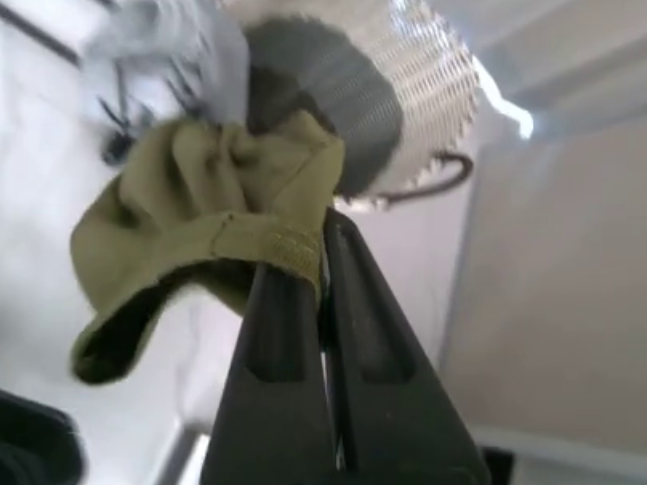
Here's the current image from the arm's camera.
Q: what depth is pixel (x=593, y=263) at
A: Maybe 117.1cm.
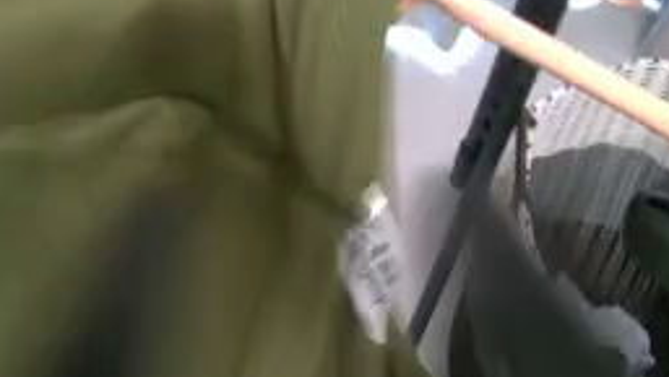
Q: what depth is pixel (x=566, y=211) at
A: Maybe 136.7cm.
